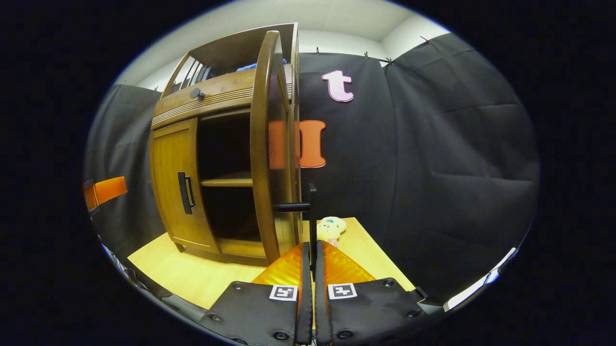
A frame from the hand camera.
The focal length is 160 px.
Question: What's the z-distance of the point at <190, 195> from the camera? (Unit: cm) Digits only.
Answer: 36.9

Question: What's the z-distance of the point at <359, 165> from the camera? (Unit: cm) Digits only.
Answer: 93.6

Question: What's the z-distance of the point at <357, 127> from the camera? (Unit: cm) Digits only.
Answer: 88.3

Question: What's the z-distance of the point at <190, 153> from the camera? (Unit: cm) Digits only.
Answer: 35.1

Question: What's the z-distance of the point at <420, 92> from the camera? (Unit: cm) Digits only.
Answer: 59.2

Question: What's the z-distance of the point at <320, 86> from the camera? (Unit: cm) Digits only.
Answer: 82.3

